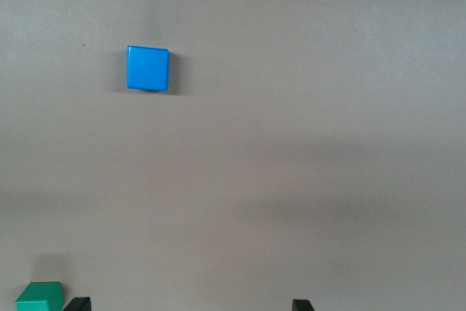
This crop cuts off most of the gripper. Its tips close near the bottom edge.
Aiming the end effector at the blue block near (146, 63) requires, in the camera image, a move up.
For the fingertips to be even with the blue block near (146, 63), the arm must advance 26.9 cm.
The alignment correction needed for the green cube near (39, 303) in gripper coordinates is 25.6 cm to the left and 15.9 cm down.
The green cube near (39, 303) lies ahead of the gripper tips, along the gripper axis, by 33.0 cm.
